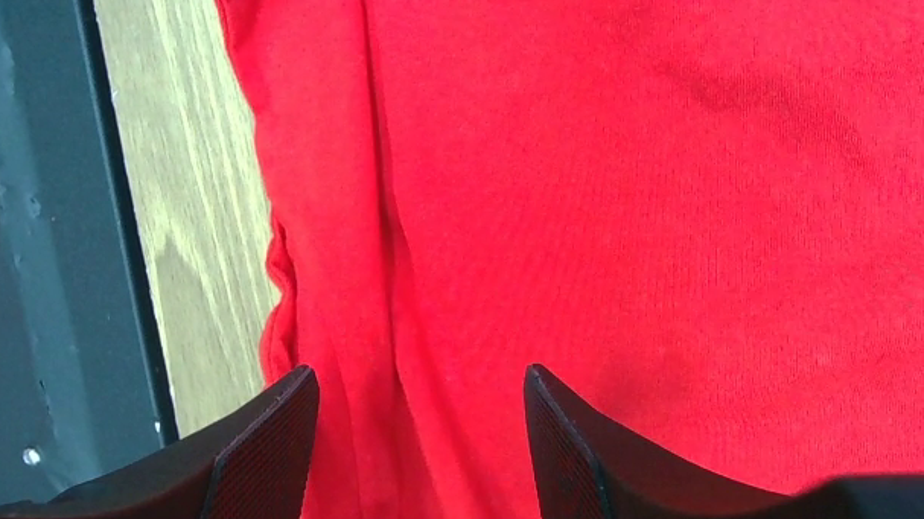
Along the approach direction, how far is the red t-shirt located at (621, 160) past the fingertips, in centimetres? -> 6.6 cm
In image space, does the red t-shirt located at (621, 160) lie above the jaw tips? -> yes
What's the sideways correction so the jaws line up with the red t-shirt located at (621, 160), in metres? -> 0.061 m to the right
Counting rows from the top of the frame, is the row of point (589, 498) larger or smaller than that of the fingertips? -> larger
